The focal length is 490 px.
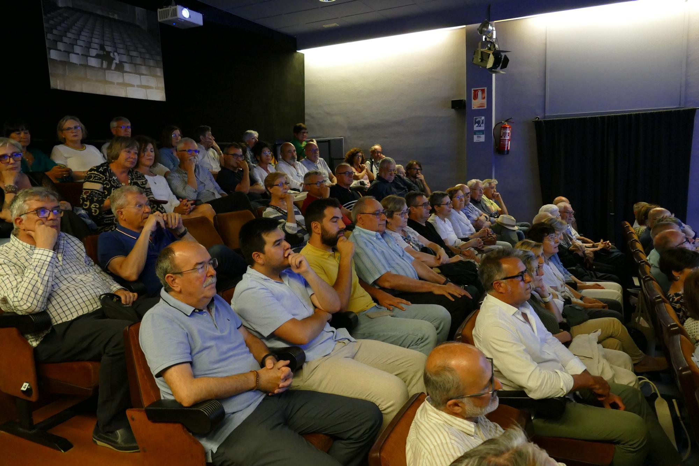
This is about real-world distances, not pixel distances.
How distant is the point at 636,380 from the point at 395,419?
4.96 feet

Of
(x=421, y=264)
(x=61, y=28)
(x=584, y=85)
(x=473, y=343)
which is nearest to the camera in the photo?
(x=473, y=343)

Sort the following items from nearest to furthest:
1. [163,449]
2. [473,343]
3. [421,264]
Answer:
[163,449]
[473,343]
[421,264]

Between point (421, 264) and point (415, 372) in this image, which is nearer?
point (415, 372)

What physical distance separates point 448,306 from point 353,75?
6.63 m

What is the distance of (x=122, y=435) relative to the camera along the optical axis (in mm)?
2152

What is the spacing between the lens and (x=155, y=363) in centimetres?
161

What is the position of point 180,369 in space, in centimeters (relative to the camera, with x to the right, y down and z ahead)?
(-55, 45, 161)

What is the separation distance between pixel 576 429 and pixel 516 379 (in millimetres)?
312

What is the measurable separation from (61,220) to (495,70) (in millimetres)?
6309

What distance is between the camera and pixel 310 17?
7.82 metres

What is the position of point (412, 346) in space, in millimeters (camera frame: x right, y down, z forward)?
(338, 604, 2607)

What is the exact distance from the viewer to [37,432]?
7.64 feet

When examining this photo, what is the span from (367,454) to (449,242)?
3.22 m

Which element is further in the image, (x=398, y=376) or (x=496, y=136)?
(x=496, y=136)

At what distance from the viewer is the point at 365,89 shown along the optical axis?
8805 millimetres

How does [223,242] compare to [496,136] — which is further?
[496,136]

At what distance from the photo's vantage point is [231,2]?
22.5ft

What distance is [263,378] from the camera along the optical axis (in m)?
1.78

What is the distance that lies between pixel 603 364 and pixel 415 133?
6.58 meters

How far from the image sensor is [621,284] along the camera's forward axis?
198 inches

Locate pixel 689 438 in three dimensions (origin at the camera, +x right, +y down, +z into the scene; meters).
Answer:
(1.49, 0.90, 2.15)

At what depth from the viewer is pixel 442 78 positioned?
821 cm
